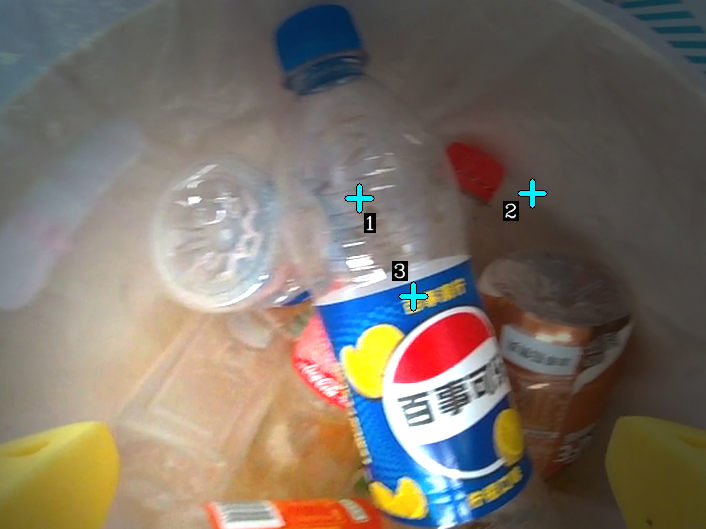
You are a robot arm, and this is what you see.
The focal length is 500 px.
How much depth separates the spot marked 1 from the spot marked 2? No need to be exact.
5 centimetres
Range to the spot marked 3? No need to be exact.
15 centimetres
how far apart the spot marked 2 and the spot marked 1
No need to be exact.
9 centimetres
